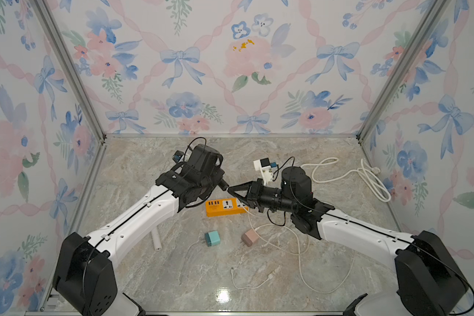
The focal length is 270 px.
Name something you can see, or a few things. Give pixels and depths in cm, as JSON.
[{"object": "pink charger adapter", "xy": [248, 238], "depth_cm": 90.6}, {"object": "teal charger adapter", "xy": [212, 238], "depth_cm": 90.4}, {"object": "orange power strip", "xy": [227, 207], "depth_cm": 97.3}]
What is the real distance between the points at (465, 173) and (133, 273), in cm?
100.4
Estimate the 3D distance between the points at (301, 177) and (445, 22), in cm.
69.1
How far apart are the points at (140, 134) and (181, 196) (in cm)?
77.9
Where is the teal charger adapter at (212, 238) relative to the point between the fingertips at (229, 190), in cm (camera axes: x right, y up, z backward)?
-4.9, -16.8, -11.3
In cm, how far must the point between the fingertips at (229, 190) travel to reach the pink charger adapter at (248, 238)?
21.8
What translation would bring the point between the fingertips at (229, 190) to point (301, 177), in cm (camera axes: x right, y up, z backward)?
16.3, 4.6, 14.5
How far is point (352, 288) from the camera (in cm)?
83.3
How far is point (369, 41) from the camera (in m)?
0.932
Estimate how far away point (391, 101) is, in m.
1.071
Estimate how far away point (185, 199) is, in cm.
58.1
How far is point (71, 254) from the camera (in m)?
0.433
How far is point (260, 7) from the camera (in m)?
0.854
